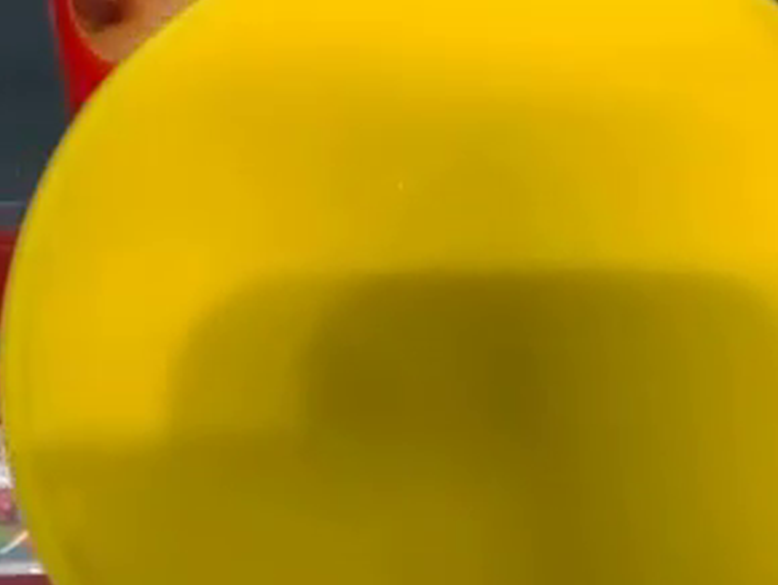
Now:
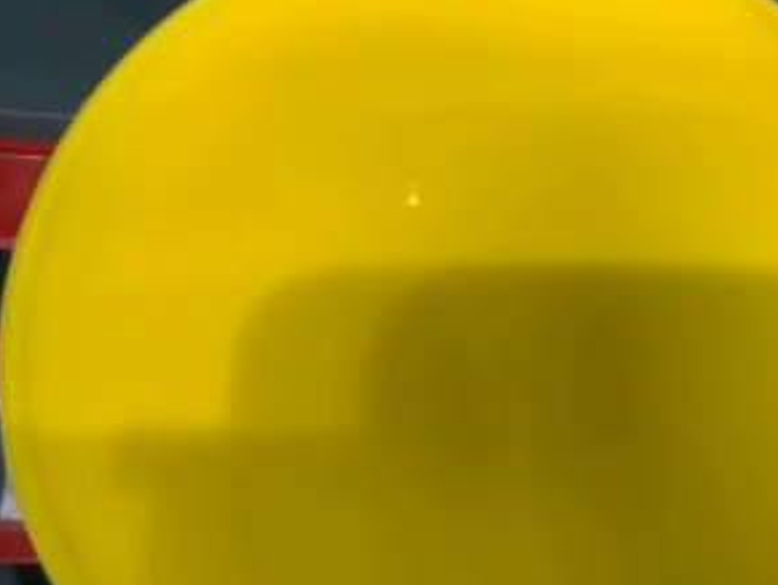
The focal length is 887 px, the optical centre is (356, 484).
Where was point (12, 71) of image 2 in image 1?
out of view
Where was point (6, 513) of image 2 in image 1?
out of view
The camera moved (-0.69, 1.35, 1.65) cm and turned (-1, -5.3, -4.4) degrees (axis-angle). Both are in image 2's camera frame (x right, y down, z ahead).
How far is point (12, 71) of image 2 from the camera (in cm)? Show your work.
Match in image 1: out of view, so can't triangulate
Estimated depth ≈ 32.5 cm
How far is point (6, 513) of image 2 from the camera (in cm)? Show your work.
Match in image 1: out of view, so can't triangulate
Estimated depth ≈ 69.7 cm
